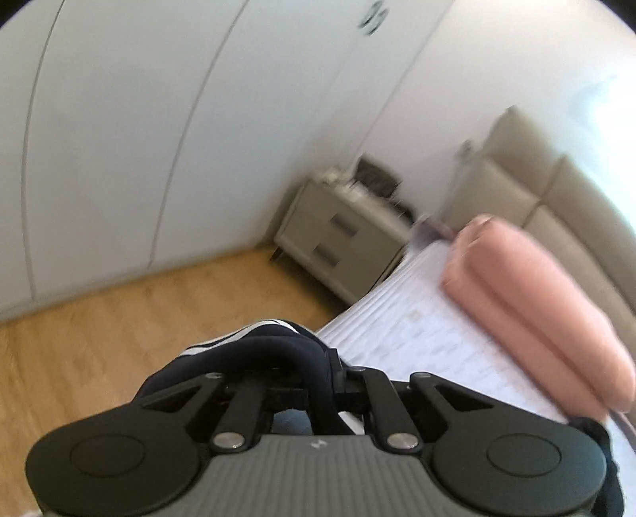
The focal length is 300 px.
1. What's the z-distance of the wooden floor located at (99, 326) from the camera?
0.614 m
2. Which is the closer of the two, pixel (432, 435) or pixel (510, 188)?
pixel (432, 435)
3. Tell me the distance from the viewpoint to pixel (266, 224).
1.166 m
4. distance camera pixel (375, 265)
1.133 m
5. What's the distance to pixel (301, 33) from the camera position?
0.585 m
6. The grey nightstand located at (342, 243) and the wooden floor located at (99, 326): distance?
0.920 m
